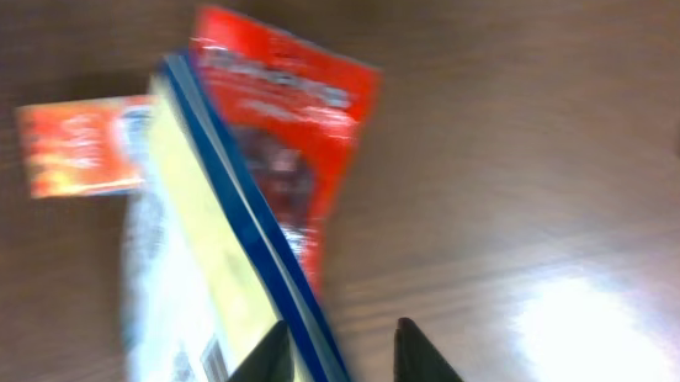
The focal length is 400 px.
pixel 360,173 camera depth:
11.0 inches
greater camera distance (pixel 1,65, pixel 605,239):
pixel 605,239
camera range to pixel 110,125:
9.2 inches
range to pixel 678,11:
12.0 inches
